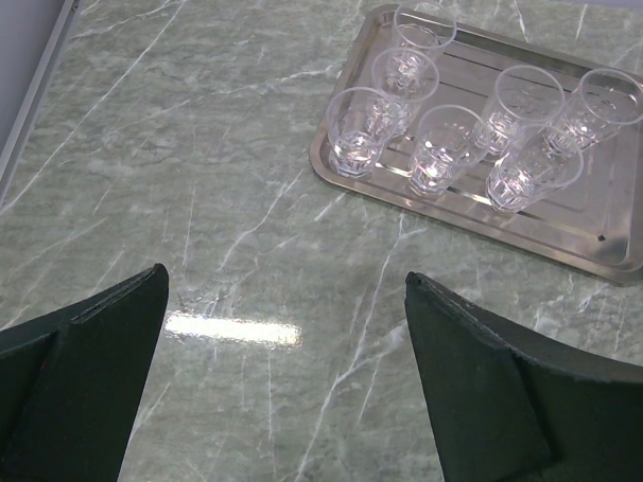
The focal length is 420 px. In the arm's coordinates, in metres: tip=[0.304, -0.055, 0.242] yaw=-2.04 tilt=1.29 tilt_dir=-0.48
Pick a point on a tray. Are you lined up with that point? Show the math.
Tray: pixel (587, 228)
Where the gripper would land if it went straight down: (282, 356)
Gap right in the image: about 0.298 m
Gap up in the image: about 0.126 m
Image right, in the arm's axes = (cos(yaw), sin(yaw)) = (cos(-2.04), sin(-2.04)) = (-0.452, -0.892)
Image up, in the arm's axes = (-sin(yaw), cos(yaw)) = (0.892, -0.452)
Move = gap right * image right + gap up * image up = 0.298 * (-0.452, -0.892) + 0.126 * (0.892, -0.452) = (-0.022, -0.323) m
Goal = tip + move = (0.304, -0.055) + (-0.022, -0.323) = (0.282, -0.378) m
Distance to move = sqrt((-0.022)^2 + (-0.323)^2) = 0.324 m
Lined up (within 0.02 m)? 0.324 >= 0.02, so no
